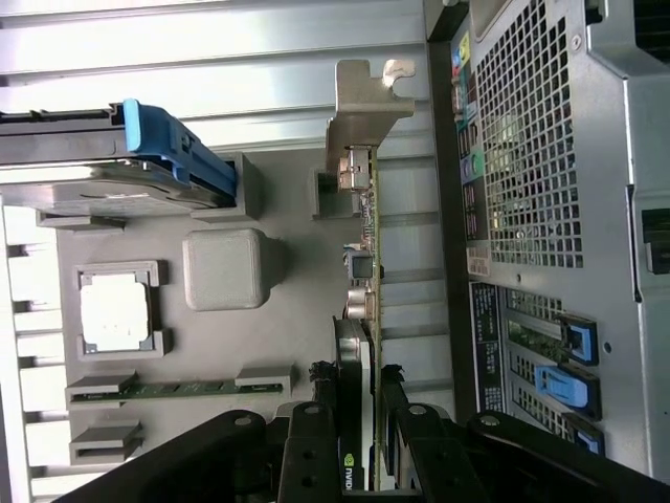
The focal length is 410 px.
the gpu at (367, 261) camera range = 0.154 m.
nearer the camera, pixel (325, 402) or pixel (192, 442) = Pixel (192, 442).
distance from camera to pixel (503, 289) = 0.269 m.
